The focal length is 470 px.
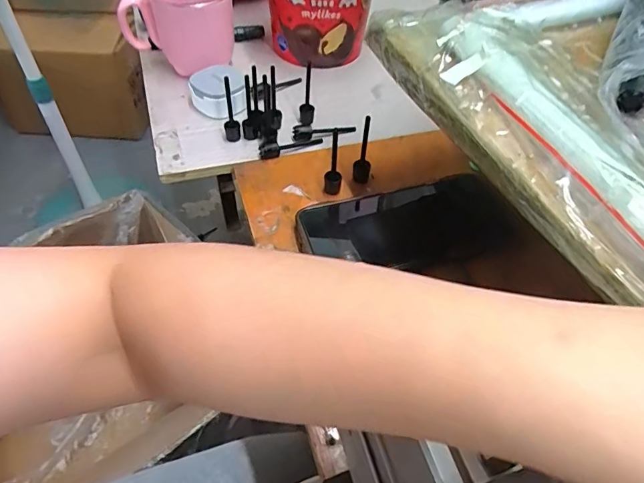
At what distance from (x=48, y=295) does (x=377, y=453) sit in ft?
0.492

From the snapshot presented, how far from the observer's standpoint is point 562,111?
233mm

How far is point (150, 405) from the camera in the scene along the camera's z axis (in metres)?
0.898

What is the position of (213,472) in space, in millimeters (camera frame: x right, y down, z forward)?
(-102, 217, 441)

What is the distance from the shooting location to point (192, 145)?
1.453 feet

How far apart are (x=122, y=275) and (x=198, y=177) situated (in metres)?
0.262

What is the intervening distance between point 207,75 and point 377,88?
0.597 ft

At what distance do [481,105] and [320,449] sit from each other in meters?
0.213

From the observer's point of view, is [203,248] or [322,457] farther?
[322,457]

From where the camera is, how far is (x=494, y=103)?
25.5cm

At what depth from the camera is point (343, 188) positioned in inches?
15.71

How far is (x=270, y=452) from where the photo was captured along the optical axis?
1.605ft

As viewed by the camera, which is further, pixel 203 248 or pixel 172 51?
pixel 172 51

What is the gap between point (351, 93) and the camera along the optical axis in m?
0.503

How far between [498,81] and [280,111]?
0.242m

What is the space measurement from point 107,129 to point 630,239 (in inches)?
62.65

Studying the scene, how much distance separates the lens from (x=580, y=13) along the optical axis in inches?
12.31

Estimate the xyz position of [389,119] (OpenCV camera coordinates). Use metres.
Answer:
(0.074, -0.134, 0.514)

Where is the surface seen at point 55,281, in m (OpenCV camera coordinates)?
(-0.099, 0.015, 0.175)

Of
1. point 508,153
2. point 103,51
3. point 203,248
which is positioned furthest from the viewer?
point 103,51

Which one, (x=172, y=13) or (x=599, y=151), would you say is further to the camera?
(x=172, y=13)

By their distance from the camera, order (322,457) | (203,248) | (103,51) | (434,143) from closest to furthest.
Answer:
1. (203,248)
2. (322,457)
3. (434,143)
4. (103,51)

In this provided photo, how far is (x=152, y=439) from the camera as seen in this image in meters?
0.646
